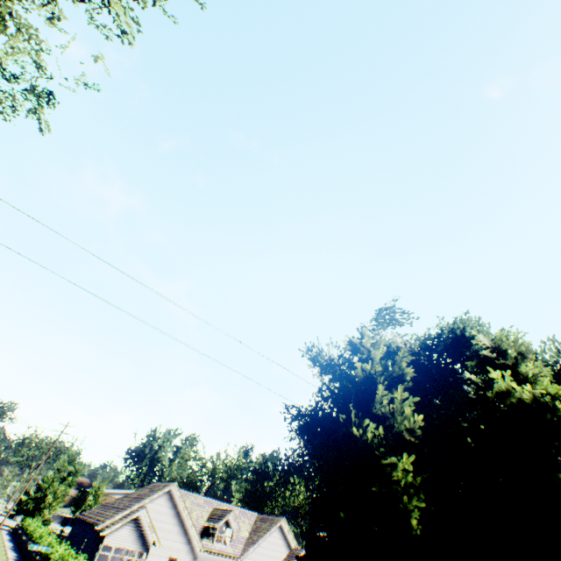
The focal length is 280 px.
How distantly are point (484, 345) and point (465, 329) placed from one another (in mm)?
4042

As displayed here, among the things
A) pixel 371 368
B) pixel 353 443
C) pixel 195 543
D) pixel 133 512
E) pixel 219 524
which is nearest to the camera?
pixel 353 443

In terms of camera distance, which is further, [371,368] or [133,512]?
[133,512]

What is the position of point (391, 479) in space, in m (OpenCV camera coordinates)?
(2.70, 4.85, 6.83)

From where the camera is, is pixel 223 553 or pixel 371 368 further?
pixel 223 553

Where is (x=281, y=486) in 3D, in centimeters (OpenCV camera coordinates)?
(32, 4946, 6750)

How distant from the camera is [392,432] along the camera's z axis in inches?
318

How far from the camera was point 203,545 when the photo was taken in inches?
1099

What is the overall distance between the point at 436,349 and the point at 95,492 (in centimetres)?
5878

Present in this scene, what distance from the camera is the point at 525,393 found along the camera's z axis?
560cm

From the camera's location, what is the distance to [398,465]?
22.5 feet

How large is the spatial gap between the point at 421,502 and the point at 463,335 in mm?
7151

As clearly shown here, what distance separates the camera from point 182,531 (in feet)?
91.0

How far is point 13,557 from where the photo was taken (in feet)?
80.5

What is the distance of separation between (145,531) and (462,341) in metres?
31.2

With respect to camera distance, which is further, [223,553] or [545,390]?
[223,553]

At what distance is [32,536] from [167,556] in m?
17.7

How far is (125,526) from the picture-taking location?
80.1ft

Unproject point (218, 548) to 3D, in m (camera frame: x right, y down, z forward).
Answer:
(-6.41, 27.79, 29.11)

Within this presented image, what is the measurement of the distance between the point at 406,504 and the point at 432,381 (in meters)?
6.32

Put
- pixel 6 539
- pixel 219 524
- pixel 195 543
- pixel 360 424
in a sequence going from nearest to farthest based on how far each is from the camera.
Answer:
pixel 360 424 < pixel 195 543 < pixel 219 524 < pixel 6 539

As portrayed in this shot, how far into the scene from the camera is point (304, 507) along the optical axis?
208 feet

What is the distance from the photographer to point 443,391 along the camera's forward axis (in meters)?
11.1
